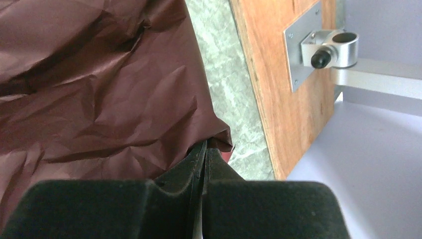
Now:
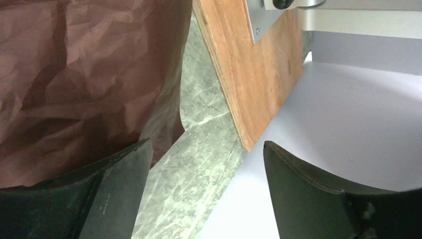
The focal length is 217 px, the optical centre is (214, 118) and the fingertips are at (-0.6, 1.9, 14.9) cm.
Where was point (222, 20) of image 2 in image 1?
[269, 76]
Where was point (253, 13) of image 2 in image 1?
[293, 68]
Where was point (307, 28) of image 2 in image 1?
[339, 83]
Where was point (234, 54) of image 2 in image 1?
[276, 101]
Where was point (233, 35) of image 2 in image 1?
[276, 86]
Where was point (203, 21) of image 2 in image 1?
[254, 78]
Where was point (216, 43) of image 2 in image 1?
[263, 94]
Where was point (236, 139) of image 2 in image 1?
[270, 171]
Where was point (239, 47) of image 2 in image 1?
[280, 95]
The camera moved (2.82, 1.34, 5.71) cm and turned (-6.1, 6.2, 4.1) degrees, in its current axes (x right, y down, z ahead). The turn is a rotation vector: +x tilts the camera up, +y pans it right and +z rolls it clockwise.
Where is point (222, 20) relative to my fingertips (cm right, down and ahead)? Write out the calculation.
Match in image 1: (269, 76)
Lens distortion: small
With the camera's turn undone = (269, 76) rotated by (6.1, -6.2, -4.1) degrees = (242, 50)
Shift in y = 50 - 20 = 30 px
Pixels from centre = 50 - 118 = -68 px
Depth = (focal length * move down - pixels from centre * move ahead) / shift = (217 * 1.34 - (-68) * 5.71) / 30 = (290.78 - (-388.28)) / 30 = 679.06 / 30 = 22.6 cm
Right of the camera = (x - centre x) * depth / focal length = (222 - 214) * 22.6 / 217 = 0.8 cm
Down from the camera = (y - centre y) * depth / focal length = (20 - 118) * 22.6 / 217 = -10.2 cm
Offset = (right, down, depth) - fingertips = (0.8, -10.2, 22.6) - (-0.6, 1.9, 14.9) = (1.4, -12.1, 7.7) cm
Is that point where the fingertips would close? no
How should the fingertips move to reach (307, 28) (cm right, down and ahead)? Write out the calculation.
Match in image 1: (339, 83)
Lens distortion: small
With the camera's turn undone = (339, 83) rotated by (6.1, -6.2, -4.1) degrees = (309, 53)
Shift in y = 53 - 28 = 25 px
Pixels from centre = 53 - 118 = -65 px
Depth = (focal length * move down - pixels from centre * move ahead) / shift = (217 * 1.34 - (-65) * 5.71) / 25 = (290.78 - (-371.15)) / 25 = 661.93 / 25 = 26.5 cm
Right of the camera: about 11.5 cm
Down from the camera: about -11.1 cm
Offset = (right, down, depth) - fingertips = (11.5, -11.1, 26.5) - (-0.6, 1.9, 14.9) = (12.1, -13.0, 11.6) cm
Is that point where the fingertips would close? no
